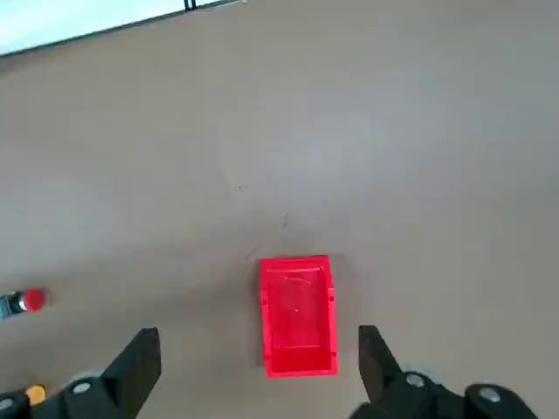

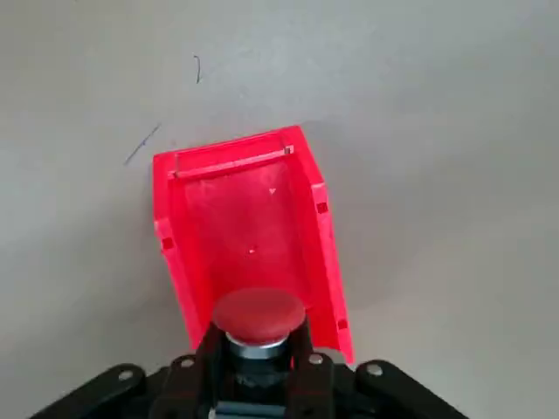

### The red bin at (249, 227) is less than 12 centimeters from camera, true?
no

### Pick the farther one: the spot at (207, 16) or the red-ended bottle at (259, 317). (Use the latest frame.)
the spot at (207, 16)

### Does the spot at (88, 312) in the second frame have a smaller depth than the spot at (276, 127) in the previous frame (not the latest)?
yes

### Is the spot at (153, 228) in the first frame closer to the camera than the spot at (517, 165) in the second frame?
no

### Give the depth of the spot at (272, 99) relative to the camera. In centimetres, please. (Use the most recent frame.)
approx. 26.8 centimeters

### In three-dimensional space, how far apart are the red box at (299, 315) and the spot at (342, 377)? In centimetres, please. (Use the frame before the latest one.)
approx. 14.0 centimeters

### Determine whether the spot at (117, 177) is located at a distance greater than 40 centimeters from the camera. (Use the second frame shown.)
no

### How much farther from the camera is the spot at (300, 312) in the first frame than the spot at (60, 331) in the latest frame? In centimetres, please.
28.4 centimeters

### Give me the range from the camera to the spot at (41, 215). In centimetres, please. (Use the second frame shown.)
approx. 26.5 centimeters

